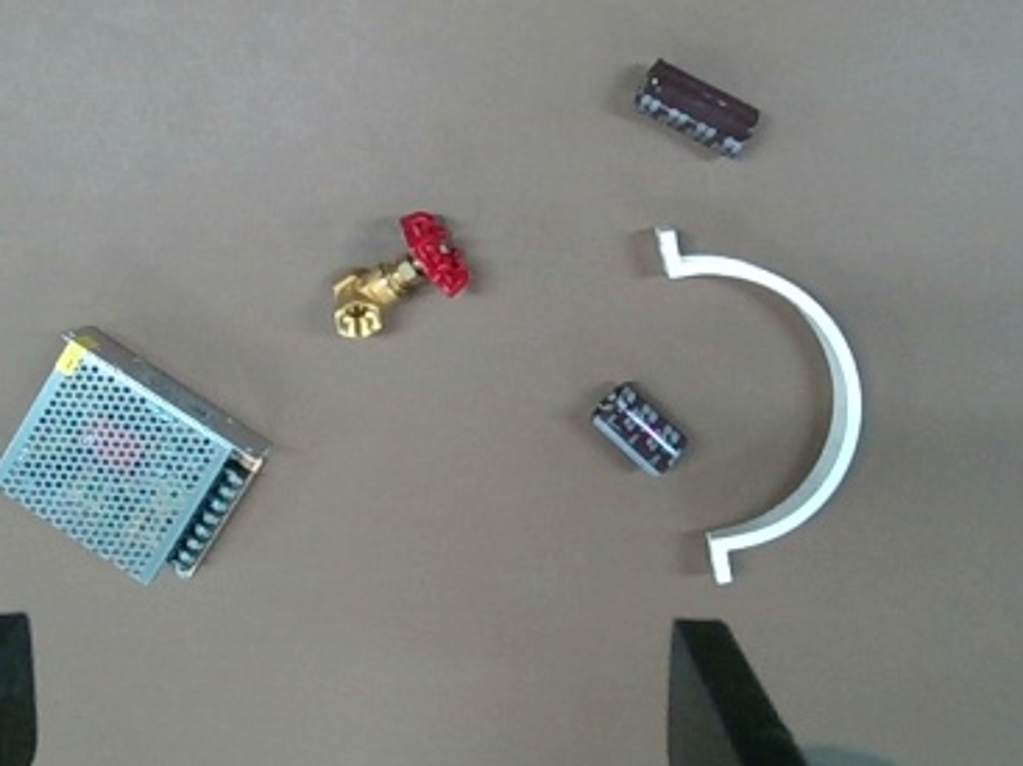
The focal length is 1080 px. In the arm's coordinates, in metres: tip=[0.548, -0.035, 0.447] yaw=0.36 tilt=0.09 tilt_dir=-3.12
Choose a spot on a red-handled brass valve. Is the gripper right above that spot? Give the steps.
Red-handled brass valve: at (369, 288)
Spot straight below the gripper: (473, 333)
Offset right in the image ~ -0.054 m
Offset up in the image ~ 0.029 m
Image right, in the arm's axes = (cos(yaw), sin(yaw)) = (cos(0.36), sin(0.36)) = (0.936, 0.352)
Image up, in the arm's axes = (-sin(yaw), cos(yaw)) = (-0.352, 0.936)
Move = offset right * image right + offset up * image up = -0.054 * (0.936, 0.352) + 0.029 * (-0.352, 0.936) = (-0.061, 0.008) m
Target = tip + move = (0.548, -0.035) + (-0.061, 0.008) = (0.487, -0.027) m
Length of the move = sqrt((-0.061)**2 + 0.008**2) = 0.062 m
Lined up (within 0.02 m)? 0.062 >= 0.02, so no
